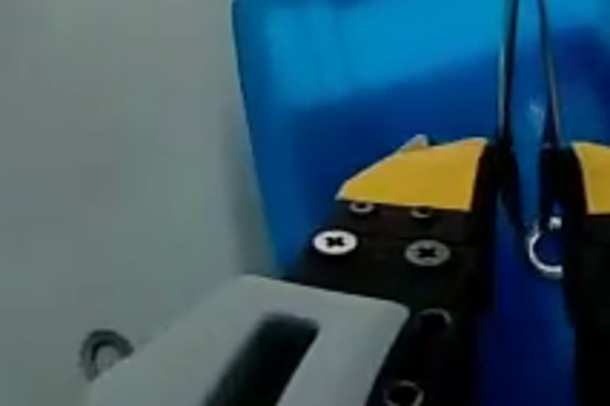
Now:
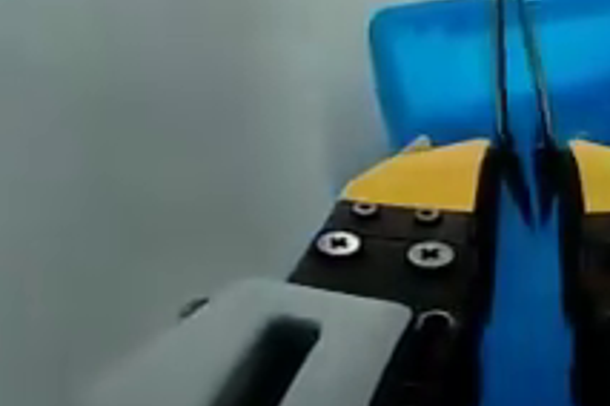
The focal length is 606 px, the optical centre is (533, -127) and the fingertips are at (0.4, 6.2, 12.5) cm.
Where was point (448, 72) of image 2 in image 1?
[343, 49]
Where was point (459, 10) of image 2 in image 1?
out of view
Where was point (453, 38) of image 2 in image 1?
[342, 8]
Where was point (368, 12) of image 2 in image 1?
out of view
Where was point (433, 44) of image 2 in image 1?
[315, 15]
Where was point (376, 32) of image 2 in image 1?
[242, 6]
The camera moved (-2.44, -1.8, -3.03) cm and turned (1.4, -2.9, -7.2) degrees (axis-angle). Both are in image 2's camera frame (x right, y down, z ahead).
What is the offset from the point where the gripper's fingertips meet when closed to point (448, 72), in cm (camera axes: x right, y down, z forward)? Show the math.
In image 1: (343, 49)
Lens distortion: too large to triangulate
Estimated depth ≈ 20.0 cm
Right of the camera ≈ -3.0 cm
Down from the camera ≈ 6.9 cm
Offset = (right, down, depth) − fingertips = (-3.0, 6.9, 20.0) − (0.4, 6.2, 12.5) = (-3.4, 0.7, 7.5) cm
Would the fingertips close on that exact spot? no
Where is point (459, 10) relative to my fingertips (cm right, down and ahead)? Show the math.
In image 1: out of view, so can't triangulate
Estimated depth ≈ 19.2 cm
Right of the camera = (x − centre x) × depth / focal length = (459 − 533) × 19.2 / 606 = -2.3 cm
Down from the camera = (y − centre y) × depth / focal length = (10 − (-127)) × 19.2 / 606 = 4.3 cm
Offset = (right, down, depth) − fingertips = (-2.3, 4.3, 19.2) − (0.4, 6.2, 12.5) = (-2.7, -1.9, 6.7) cm
Would the fingertips close on that exact spot? no
